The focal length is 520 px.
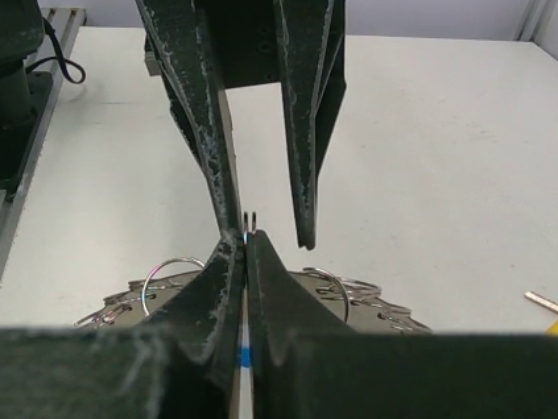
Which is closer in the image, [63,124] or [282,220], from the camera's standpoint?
[282,220]

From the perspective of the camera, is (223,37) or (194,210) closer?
(223,37)

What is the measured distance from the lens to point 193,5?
5.54 inches

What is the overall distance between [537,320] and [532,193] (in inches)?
6.46

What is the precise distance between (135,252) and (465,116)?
41.9 cm

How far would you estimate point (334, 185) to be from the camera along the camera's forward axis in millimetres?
483

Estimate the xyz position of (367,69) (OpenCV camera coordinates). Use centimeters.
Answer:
(11.6, -18.6, 67.5)

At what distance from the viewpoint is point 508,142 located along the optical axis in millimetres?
576

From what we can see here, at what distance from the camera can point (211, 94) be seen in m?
0.148

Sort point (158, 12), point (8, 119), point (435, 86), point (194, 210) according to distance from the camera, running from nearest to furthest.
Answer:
point (158, 12), point (194, 210), point (8, 119), point (435, 86)

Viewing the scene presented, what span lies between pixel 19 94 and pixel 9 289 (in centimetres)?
20.7

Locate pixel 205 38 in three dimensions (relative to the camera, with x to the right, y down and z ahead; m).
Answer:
(-0.021, -0.049, 0.144)

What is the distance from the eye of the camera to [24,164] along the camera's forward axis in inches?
17.79

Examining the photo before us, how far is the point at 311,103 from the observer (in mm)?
150

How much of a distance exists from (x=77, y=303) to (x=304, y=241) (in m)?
0.246

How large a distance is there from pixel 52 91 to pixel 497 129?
506 millimetres

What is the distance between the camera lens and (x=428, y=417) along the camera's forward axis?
0.032 metres

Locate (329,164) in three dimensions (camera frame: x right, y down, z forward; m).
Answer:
(0.049, -0.045, 0.507)

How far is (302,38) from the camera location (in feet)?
0.471

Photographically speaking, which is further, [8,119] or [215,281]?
[8,119]

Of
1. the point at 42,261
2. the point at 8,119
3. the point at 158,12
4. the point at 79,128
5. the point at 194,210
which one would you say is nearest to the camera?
the point at 158,12

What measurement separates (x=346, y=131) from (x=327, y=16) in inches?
16.39

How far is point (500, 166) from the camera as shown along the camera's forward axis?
538mm
